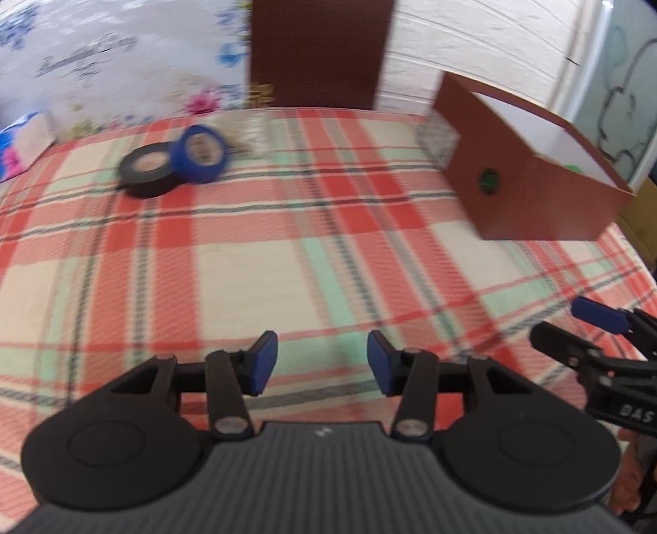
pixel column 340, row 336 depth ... 0.19 meters
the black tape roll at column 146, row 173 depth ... 0.25 meters
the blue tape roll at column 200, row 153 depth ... 0.26 meters
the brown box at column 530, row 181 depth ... 0.21 meters
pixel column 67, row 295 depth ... 0.17 meters
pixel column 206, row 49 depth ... 0.32 meters
